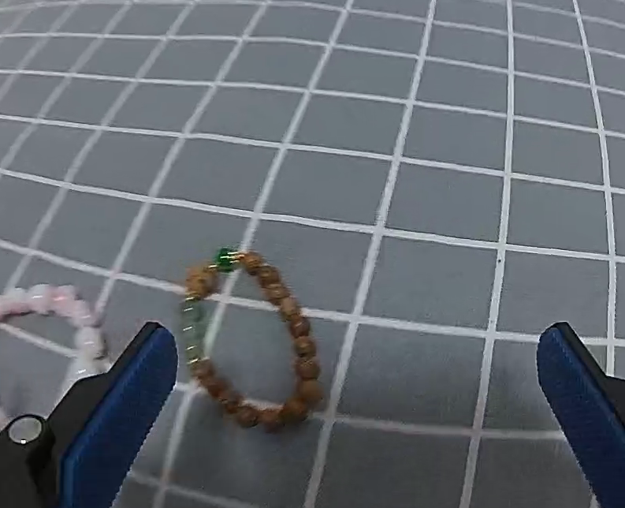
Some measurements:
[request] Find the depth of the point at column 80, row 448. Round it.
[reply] About 0.07 meters
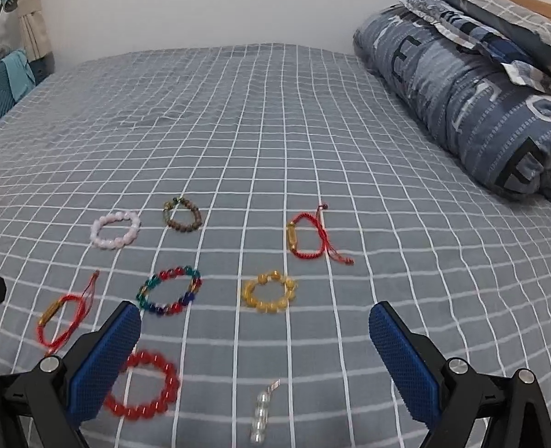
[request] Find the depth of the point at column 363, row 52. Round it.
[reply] About 0.96 meters
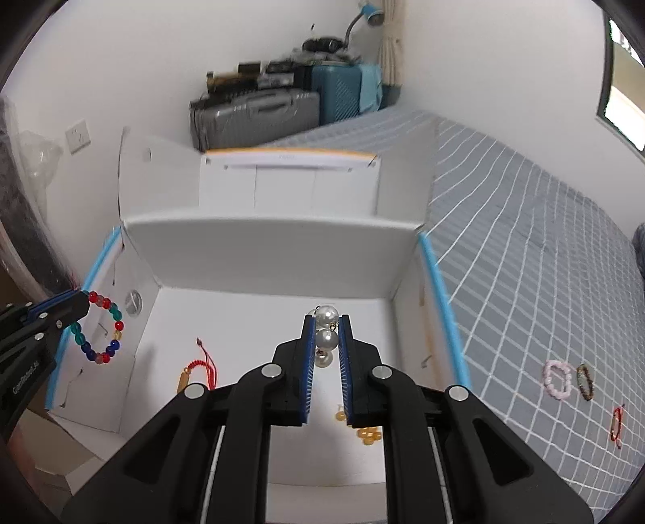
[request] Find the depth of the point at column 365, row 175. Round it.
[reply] About 0.43 meters
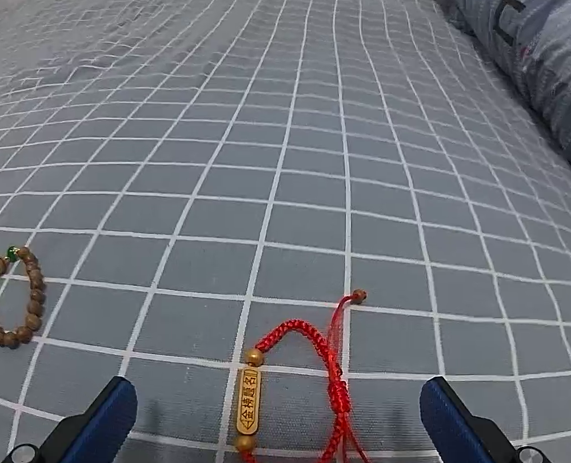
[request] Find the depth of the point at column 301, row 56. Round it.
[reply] About 0.45 meters
